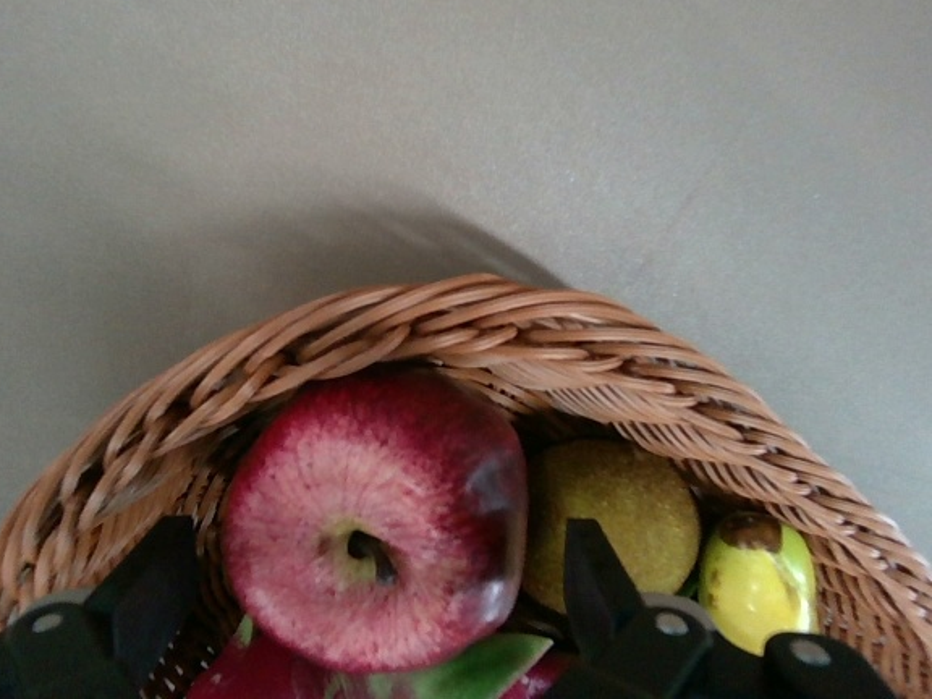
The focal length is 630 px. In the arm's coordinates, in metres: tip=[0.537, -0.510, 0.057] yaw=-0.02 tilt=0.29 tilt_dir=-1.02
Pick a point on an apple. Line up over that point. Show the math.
Apple: pixel (372, 536)
Where the gripper would land: (380, 554)
Offset right in the picture ≈ -0.002 m
Offset up in the picture ≈ 0.020 m
Picture right, in the arm's axes = (cos(yaw), sin(yaw)) = (cos(-0.02), sin(-0.02)) = (1.000, -0.020)
Picture up, in the arm's axes = (-sin(yaw), cos(yaw)) = (0.020, 1.000)
Move = offset right × picture right + offset up × picture up = -0.002 × (1.000, -0.020) + 0.020 × (0.020, 1.000) = (-0.002, 0.020) m
Goal = tip + move = (0.537, -0.510) + (-0.002, 0.020) = (0.535, -0.490) m
Distance to move = √((-0.002)² + 0.020²) = 0.02010 m
Lined up before moving (within 0.02 m)? 0.02010 ≥ 0.02, so no
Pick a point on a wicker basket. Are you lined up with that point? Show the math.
Wicker basket: pixel (563, 358)
Where the gripper would land: (380, 554)
Offset right in the picture ≈ 0.047 m
Offset up in the picture ≈ 0.052 m
Picture right, in the arm's axes = (cos(yaw), sin(yaw)) = (cos(-0.02), sin(-0.02)) = (1.000, -0.020)
Picture up, in the arm's axes = (-sin(yaw), cos(yaw)) = (0.020, 1.000)
Move = offset right × picture right + offset up × picture up = 0.047 × (1.000, -0.020) + 0.052 × (0.020, 1.000) = (0.048, 0.051) m
Goal = tip + move = (0.537, -0.510) + (0.048, 0.051) = (0.585, -0.459) m
Distance to move = √(0.048² + 0.051²) = 0.070 m
Lined up (within 0.02 m)? 0.070 ≥ 0.02, so no
